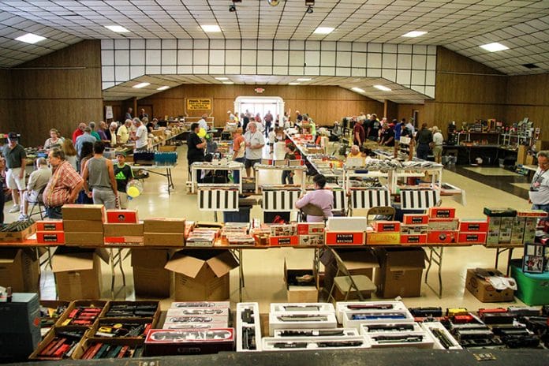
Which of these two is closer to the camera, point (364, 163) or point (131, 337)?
point (131, 337)

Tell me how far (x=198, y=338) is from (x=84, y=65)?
14.2m

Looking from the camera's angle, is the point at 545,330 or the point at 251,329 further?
the point at 545,330

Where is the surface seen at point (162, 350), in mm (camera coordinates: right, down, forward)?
(-703, 1055, 2785)

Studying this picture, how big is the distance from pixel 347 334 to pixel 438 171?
6.05 metres

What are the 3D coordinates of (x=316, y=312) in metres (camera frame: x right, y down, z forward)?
(0.31, 0.95, 3.23)

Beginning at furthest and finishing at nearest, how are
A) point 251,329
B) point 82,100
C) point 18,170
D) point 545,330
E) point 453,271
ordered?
1. point 82,100
2. point 18,170
3. point 453,271
4. point 545,330
5. point 251,329

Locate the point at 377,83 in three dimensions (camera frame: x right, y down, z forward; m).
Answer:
(4.03, -3.91, 17.33)

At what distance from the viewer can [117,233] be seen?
487cm

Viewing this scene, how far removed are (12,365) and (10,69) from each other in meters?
16.4

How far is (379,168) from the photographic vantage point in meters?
8.00

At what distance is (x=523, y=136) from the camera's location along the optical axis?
48.0 ft

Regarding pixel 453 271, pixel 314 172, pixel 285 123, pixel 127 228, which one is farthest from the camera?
pixel 285 123

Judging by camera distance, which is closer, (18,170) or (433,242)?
(433,242)

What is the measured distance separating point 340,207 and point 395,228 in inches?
82.6

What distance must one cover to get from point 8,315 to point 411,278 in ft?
13.9

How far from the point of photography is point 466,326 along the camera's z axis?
144 inches

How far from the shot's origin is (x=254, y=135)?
9.37m

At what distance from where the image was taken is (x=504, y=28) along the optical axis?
11641mm

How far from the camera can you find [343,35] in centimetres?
1336

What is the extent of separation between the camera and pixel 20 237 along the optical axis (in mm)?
4848

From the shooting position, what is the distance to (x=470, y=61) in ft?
51.4

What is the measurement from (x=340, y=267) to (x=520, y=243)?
2246 millimetres
